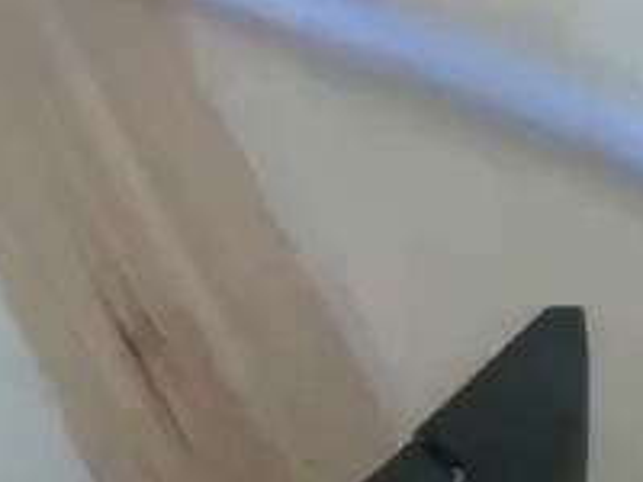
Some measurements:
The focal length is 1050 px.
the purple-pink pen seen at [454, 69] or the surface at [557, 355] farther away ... purple-pink pen seen at [454, 69]
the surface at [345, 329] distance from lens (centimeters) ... 15.7
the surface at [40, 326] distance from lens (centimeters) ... 16.3
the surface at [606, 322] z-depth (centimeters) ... 15.1
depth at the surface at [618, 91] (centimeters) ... 15.3
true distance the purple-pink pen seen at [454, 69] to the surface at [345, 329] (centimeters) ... 4.2
